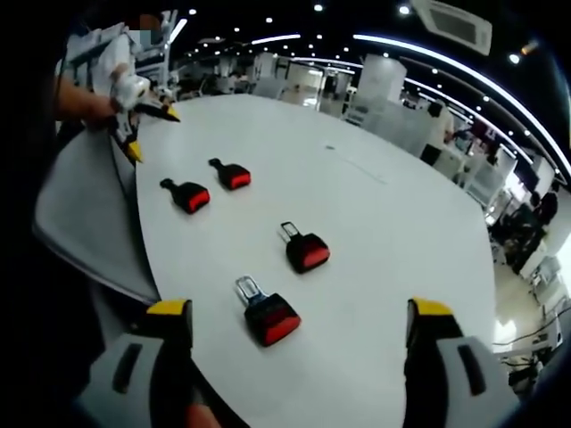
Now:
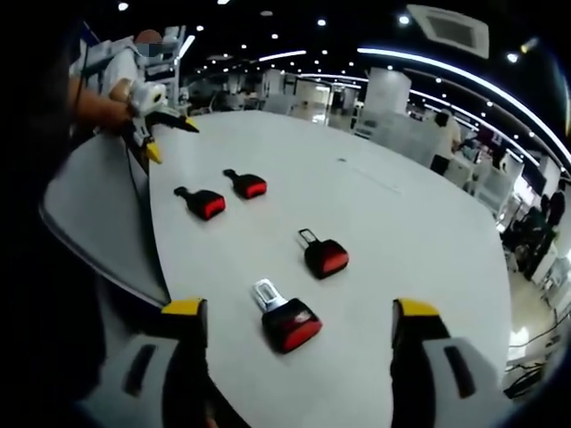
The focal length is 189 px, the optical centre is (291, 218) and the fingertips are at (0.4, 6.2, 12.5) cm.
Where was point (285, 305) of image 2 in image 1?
[266, 300]
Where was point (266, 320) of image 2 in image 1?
[248, 315]
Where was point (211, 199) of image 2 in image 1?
[195, 192]
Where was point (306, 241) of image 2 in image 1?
[288, 234]
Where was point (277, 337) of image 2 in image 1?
[259, 331]
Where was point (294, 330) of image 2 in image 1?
[274, 325]
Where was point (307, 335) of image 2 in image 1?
[287, 330]
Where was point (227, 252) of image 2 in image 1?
[211, 247]
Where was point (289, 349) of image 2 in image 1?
[270, 342]
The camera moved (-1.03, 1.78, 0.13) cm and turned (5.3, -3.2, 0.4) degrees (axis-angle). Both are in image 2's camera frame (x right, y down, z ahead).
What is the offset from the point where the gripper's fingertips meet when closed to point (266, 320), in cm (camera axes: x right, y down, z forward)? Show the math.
Same point in image 1: (248, 315)
Lens distortion: too large to triangulate
Estimated depth ≈ 17.2 cm
Right of the camera ≈ -2.6 cm
Down from the camera ≈ 10.4 cm
Offset = (right, down, depth) - fingertips = (-2.6, 10.4, 17.2) - (0.4, 6.2, 12.5) = (-3.0, 4.2, 4.7) cm
Is that point where the fingertips would close? no
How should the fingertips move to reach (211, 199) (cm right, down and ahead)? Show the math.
Same point in image 1: (195, 192)
Lens distortion: too large to triangulate
Estimated depth ≈ 30.7 cm
Right of the camera ≈ -14.0 cm
Down from the camera ≈ -3.3 cm
Offset = (right, down, depth) - fingertips = (-14.0, -3.3, 30.7) - (0.4, 6.2, 12.5) = (-14.4, -9.5, 18.2) cm
Is that point where the fingertips would close? no
